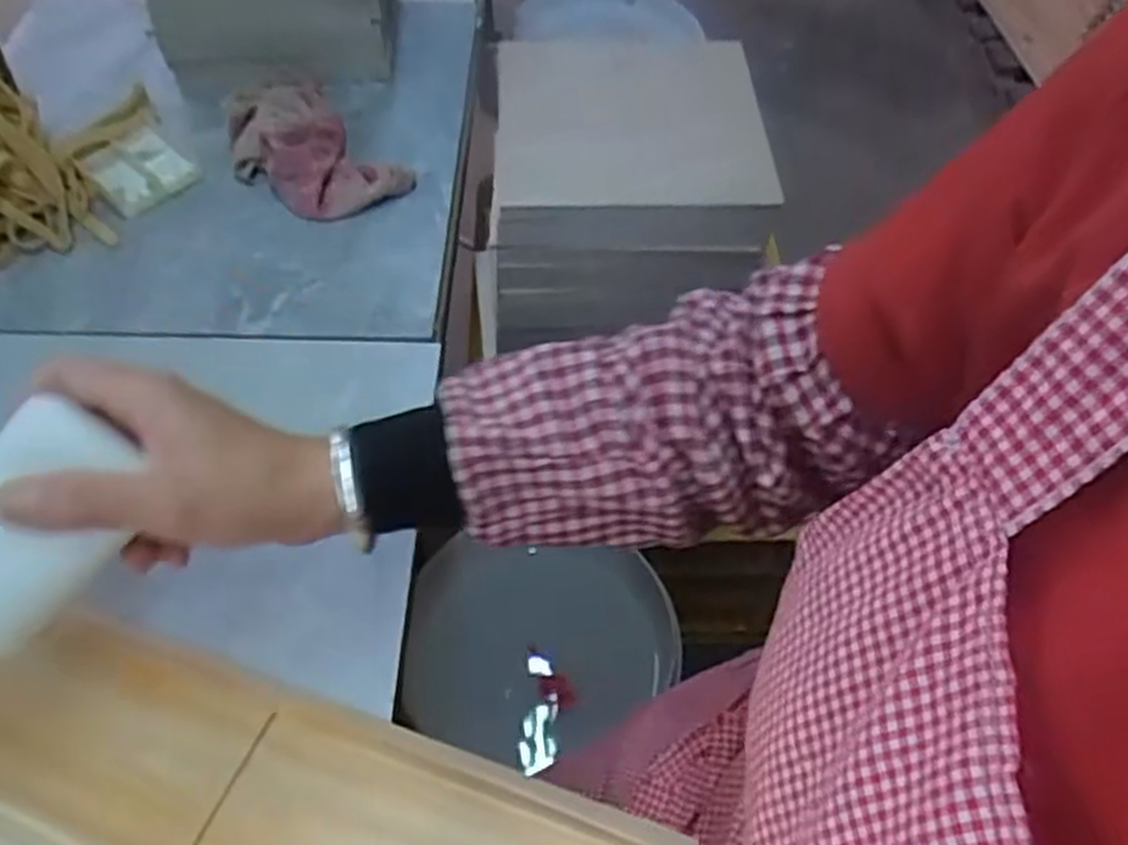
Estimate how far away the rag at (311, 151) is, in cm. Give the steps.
Edge pixels: (235, 94), (364, 210)
Actual size ≈ 12.7 cm
Size in the image = sqrt((364 - 235)^2 + (210 - 94)^2) = 173 px
Focal length ≈ 870 px
Distance from the camera = focal length * actual size / size in the image = 870 * 12.7 / 173 = 63.9 cm
